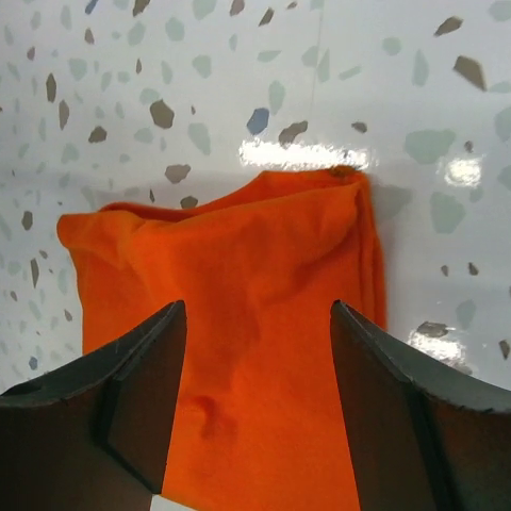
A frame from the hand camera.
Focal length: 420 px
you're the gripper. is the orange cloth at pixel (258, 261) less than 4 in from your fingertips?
yep
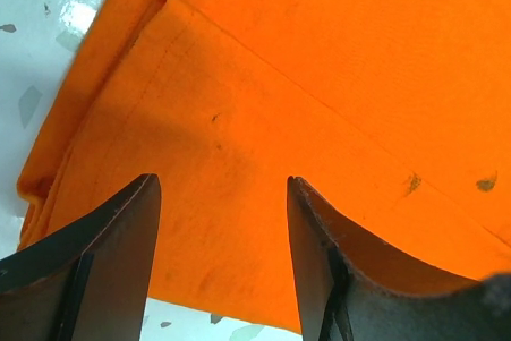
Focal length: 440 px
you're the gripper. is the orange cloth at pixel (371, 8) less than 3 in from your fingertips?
nope
